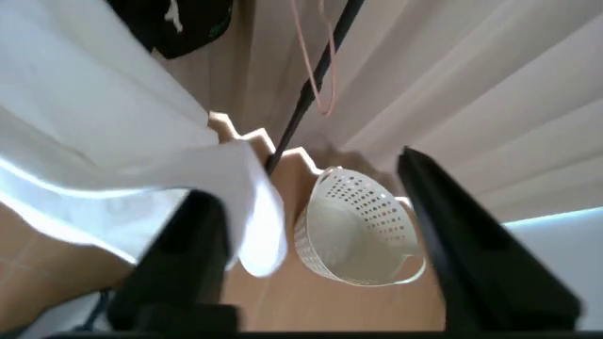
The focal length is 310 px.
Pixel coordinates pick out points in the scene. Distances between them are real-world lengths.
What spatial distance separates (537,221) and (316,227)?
0.833 m

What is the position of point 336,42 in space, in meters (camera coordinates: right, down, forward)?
(0.052, -0.191, 0.461)

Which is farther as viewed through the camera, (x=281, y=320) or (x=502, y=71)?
(x=281, y=320)

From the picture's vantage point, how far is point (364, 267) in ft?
3.785

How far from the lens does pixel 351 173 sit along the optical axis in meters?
1.084

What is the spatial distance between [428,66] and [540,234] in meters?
0.827

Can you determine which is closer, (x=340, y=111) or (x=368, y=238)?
(x=340, y=111)

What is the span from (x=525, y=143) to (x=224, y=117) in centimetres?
108.9

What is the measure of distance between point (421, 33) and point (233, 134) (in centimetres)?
88.4

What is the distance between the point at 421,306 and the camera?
52.90 inches

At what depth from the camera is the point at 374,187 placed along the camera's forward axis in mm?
1143

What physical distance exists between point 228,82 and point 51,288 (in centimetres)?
90.1

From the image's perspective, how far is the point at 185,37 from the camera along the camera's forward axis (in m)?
0.671

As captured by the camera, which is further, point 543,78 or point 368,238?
point 368,238

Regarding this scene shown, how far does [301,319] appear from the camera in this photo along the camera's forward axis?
3.894 ft

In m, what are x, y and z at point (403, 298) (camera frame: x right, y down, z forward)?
(0.442, 0.562, 1.333)

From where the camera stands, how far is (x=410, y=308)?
4.350 ft

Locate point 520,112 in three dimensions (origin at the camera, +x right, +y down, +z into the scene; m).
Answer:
(0.558, -0.145, 0.782)

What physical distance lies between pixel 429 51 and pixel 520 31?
17.4 centimetres

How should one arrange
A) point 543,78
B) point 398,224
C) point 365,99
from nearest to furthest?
point 543,78, point 365,99, point 398,224

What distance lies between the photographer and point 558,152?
2.834ft

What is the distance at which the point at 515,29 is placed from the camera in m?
0.627

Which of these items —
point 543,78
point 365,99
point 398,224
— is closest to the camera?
point 543,78
